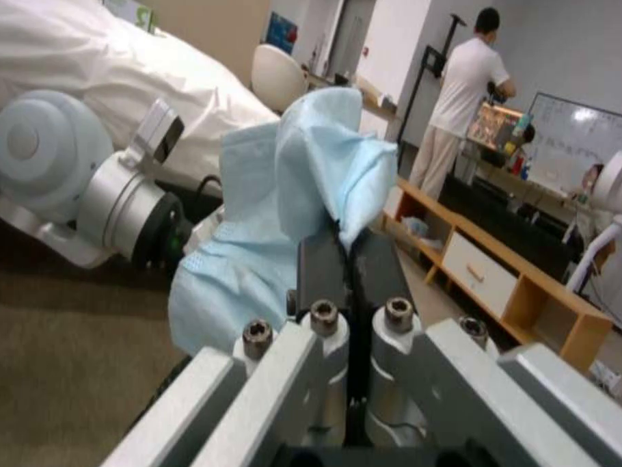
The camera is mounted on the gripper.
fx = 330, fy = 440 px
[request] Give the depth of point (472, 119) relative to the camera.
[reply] 2.92 metres
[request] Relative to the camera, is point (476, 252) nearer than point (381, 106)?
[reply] yes
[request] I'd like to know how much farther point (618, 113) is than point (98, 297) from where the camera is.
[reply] 2.95 metres
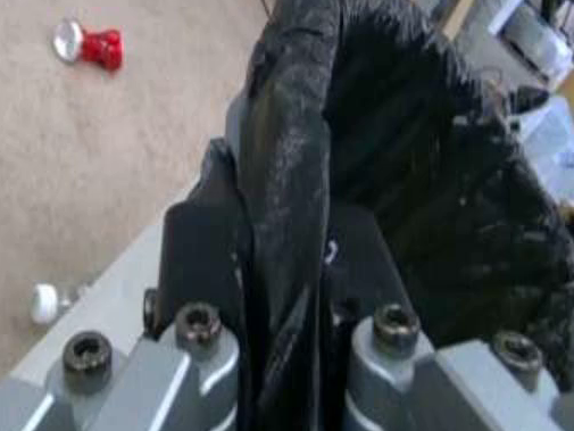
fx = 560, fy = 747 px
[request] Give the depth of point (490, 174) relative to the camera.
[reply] 0.23 metres
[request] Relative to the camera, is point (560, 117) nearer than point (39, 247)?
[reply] no
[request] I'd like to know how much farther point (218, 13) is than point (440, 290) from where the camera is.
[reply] 1.14 metres
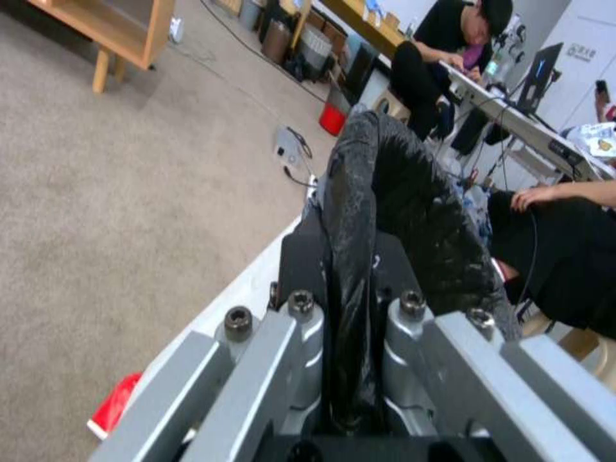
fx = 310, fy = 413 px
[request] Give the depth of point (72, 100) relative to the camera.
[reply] 0.99 metres
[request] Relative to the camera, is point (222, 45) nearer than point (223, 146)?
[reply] no
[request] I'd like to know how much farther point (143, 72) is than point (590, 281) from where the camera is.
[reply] 0.34 metres
